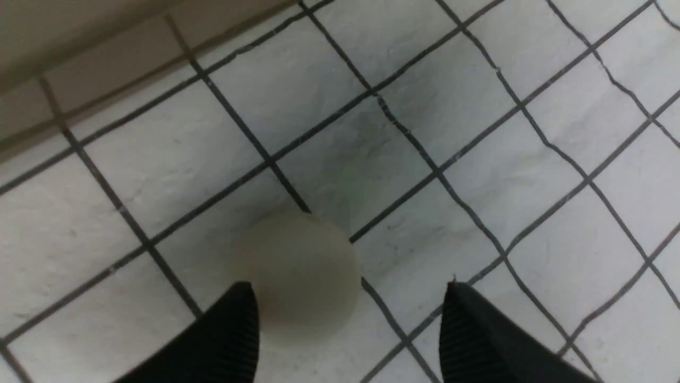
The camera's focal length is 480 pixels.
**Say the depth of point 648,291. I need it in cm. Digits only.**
20.2

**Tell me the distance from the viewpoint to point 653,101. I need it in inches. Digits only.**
9.1

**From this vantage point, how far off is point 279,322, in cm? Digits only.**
16.1

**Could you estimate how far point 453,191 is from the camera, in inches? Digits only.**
7.6

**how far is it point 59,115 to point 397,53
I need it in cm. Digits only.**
13.1

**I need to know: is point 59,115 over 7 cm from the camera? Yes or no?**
Yes.

